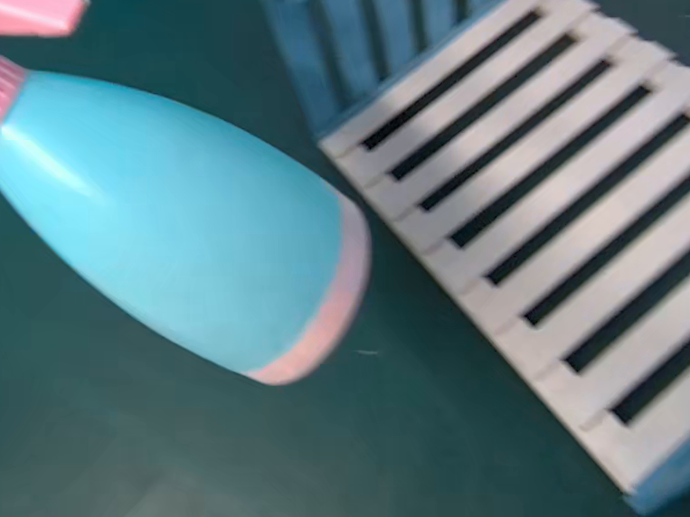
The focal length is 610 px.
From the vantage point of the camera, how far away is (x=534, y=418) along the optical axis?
0.347 meters

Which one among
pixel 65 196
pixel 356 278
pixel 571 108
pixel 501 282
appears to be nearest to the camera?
pixel 65 196

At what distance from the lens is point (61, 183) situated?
0.189m

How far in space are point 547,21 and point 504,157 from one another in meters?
0.116

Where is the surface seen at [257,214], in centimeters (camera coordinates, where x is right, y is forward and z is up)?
(-3.1, 20.8, 1.5)

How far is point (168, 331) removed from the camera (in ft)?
0.699

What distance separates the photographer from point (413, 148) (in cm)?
43.1

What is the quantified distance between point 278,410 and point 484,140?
21.7cm

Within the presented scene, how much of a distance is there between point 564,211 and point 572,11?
15.8cm

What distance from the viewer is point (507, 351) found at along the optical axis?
35.6 centimetres

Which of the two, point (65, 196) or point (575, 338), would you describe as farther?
point (575, 338)

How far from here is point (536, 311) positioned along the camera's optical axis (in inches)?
14.53

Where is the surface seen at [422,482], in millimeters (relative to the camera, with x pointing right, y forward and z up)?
(42, 344, -115)

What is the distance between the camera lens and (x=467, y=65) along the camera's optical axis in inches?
18.01

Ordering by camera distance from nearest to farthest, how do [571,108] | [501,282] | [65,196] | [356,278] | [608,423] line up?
[65,196], [356,278], [608,423], [501,282], [571,108]

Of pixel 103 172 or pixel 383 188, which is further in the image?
pixel 383 188

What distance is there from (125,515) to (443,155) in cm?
29.9

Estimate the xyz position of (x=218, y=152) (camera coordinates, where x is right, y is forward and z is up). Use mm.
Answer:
(-44, 208, 35)

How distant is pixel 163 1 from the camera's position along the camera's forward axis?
588 millimetres

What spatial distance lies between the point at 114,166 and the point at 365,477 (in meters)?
0.231

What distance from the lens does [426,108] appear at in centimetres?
44.7

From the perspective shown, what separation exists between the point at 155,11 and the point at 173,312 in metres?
0.469

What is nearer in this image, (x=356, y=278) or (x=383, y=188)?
(x=356, y=278)
